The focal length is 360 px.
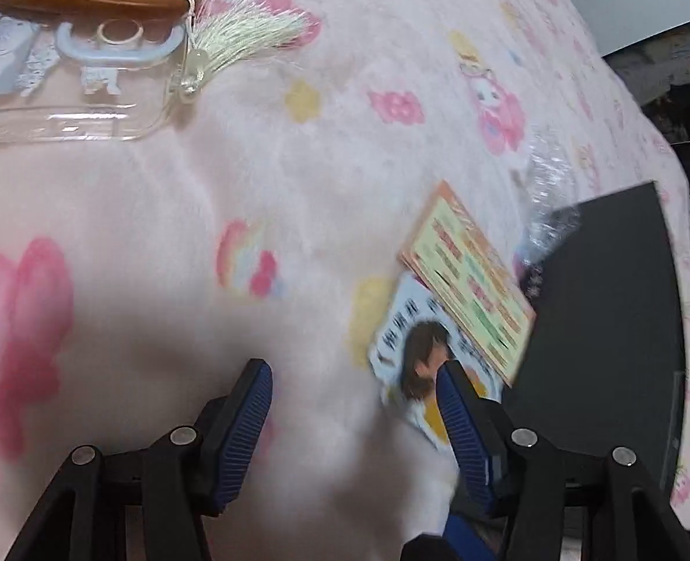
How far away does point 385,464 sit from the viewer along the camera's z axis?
0.419 feet

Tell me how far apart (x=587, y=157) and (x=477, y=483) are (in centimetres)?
41.7

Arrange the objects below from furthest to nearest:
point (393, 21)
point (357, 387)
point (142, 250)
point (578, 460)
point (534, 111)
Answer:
1. point (534, 111)
2. point (393, 21)
3. point (357, 387)
4. point (142, 250)
5. point (578, 460)

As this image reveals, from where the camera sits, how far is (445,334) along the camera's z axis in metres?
0.15

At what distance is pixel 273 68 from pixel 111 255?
0.09m

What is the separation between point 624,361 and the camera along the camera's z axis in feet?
0.45

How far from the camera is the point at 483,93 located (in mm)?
215

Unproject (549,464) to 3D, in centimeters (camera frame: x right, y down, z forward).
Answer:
(4.5, 4.1, 6.3)

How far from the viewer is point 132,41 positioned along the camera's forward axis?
8.8 cm

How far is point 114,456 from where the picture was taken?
0.07 metres

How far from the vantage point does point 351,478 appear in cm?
11.8

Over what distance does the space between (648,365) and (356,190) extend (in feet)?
0.54

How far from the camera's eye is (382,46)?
0.16 metres

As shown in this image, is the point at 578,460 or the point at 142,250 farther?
the point at 142,250

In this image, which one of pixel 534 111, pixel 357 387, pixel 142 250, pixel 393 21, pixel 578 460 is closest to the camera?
pixel 578 460

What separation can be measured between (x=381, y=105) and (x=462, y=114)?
7.0cm

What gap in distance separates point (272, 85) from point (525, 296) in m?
0.19

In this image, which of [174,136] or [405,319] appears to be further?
[405,319]

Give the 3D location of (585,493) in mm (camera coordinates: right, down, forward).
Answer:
(56, 50, 58)

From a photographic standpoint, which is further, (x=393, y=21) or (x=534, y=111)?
(x=534, y=111)

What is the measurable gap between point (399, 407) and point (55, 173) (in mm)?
147

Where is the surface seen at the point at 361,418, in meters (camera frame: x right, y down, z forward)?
(0.006, 0.051, 0.126)

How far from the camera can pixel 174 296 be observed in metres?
0.10
